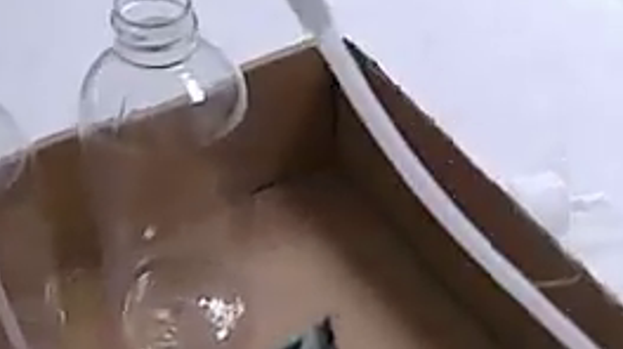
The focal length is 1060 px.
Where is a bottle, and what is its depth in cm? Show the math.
Position in the image: (161, 97)
Opposite edges: (86, 173), (230, 173)
Size in pixels = 230 - 86 = 144 px
Real size ~ 4.4 cm
Depth = focal length * real size / size in pixels = 1060 * 4.4 / 144 = 32.4 cm
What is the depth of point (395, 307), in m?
0.382
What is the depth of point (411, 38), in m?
0.516
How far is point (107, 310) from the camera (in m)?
0.368
